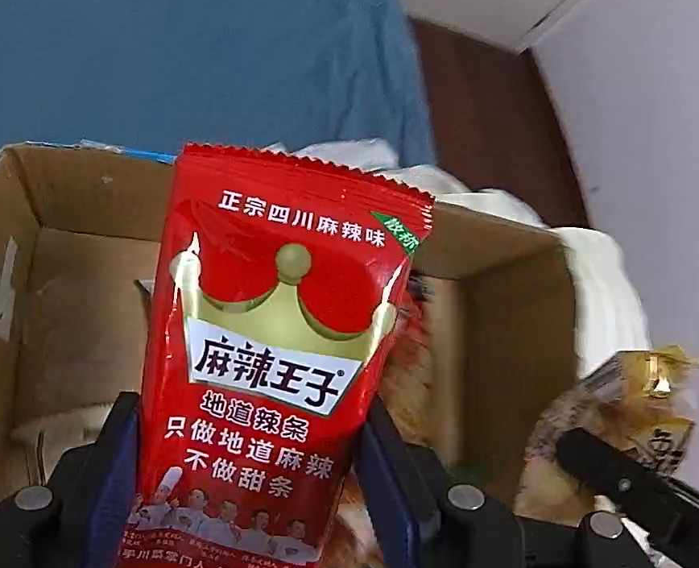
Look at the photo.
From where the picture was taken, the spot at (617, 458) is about 7 inches away.
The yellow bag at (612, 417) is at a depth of 8 inches.
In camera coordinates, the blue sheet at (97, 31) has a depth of 27 inches.
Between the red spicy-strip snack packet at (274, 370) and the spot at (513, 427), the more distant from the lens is the spot at (513, 427).
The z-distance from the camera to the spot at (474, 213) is 11 inches.
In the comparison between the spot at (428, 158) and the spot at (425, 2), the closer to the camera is the spot at (428, 158).
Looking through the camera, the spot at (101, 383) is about 10 inches away.
